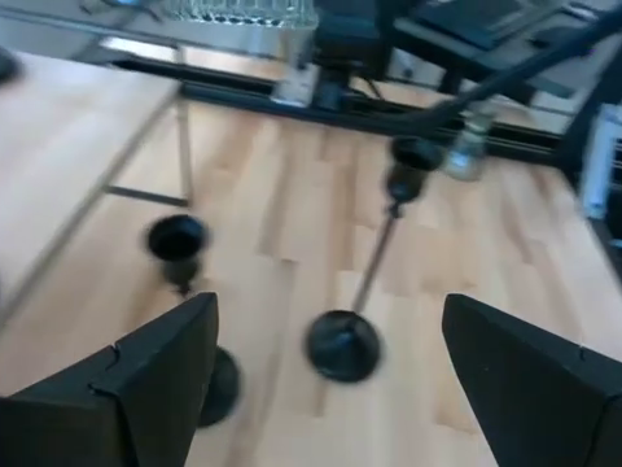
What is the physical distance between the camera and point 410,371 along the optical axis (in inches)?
14.19

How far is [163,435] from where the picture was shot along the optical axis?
0.237 ft

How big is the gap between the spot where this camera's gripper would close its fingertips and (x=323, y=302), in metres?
0.291

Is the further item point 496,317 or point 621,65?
point 621,65

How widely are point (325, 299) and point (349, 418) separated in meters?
0.113

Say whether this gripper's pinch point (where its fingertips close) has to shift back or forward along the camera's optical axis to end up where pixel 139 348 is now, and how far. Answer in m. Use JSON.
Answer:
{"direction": "back", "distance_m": 0.038}

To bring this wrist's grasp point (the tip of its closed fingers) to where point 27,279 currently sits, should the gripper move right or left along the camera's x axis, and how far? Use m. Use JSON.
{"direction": "left", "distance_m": 0.148}

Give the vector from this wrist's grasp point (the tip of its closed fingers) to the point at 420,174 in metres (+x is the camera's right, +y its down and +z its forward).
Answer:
(0.050, -0.050, 0.107)

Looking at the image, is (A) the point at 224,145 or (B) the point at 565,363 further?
(A) the point at 224,145

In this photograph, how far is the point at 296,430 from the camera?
31.0 centimetres

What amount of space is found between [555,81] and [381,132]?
0.303 m

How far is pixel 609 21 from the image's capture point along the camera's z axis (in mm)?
534

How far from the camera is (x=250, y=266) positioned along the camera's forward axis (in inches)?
16.29

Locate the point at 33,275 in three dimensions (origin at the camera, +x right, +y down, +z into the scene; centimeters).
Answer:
(-14.1, 2.1, 20.6)

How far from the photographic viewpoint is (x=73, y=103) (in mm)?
314

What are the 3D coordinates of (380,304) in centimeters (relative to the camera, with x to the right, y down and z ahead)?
(6.6, 6.8, 40.8)

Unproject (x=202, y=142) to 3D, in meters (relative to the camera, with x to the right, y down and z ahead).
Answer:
(-0.143, -0.120, 0.549)

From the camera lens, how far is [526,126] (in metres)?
0.701

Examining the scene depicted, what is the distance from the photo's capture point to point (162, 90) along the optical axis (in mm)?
348

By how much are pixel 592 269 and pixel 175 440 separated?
540 millimetres

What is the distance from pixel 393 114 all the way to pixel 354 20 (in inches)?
6.00

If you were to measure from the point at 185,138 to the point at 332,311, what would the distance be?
0.317 meters

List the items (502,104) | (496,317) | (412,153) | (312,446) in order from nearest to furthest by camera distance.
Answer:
(496,317) → (412,153) → (312,446) → (502,104)

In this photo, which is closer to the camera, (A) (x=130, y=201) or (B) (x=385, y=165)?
(A) (x=130, y=201)

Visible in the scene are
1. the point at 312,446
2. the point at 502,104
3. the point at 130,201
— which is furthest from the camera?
the point at 502,104

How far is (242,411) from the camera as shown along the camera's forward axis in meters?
0.313

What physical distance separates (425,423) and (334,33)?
0.459 metres
